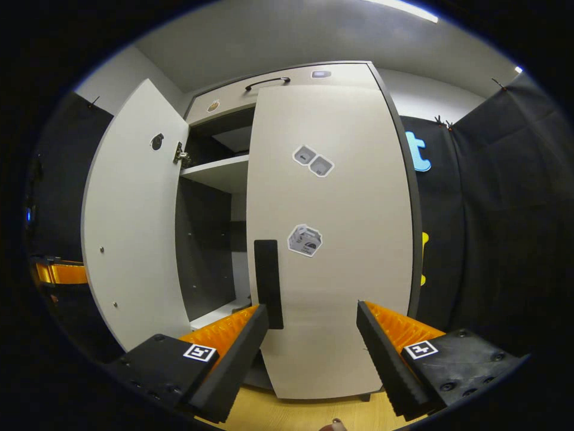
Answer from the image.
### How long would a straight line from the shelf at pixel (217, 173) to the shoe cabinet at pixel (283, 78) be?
32.6 centimetres.

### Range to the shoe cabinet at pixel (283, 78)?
35.6 centimetres.

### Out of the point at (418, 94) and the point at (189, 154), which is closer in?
The point at (189, 154).

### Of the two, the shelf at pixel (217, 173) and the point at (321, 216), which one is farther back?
The shelf at pixel (217, 173).

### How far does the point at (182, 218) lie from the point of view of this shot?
44.8 centimetres.

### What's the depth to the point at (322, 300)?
24.7 centimetres.

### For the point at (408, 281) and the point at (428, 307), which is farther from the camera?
The point at (428, 307).

